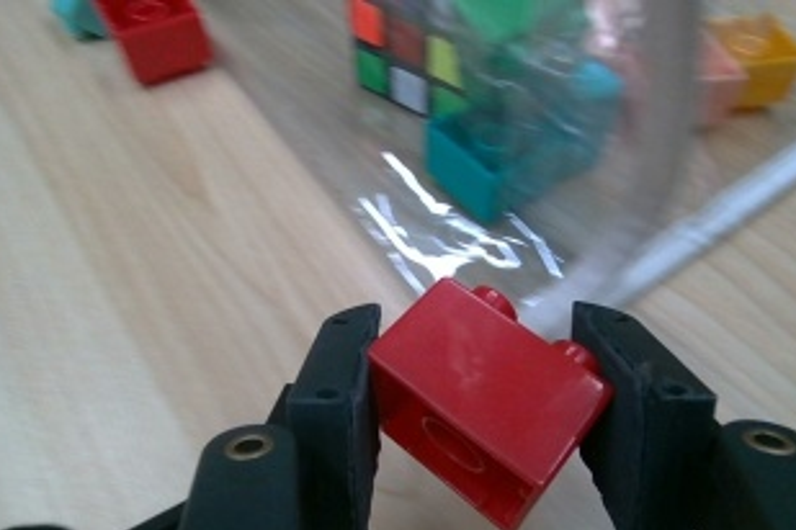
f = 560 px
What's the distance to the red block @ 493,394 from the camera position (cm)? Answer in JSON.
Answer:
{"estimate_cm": 7.4}
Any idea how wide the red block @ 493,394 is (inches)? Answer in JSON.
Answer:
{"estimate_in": 1.1}
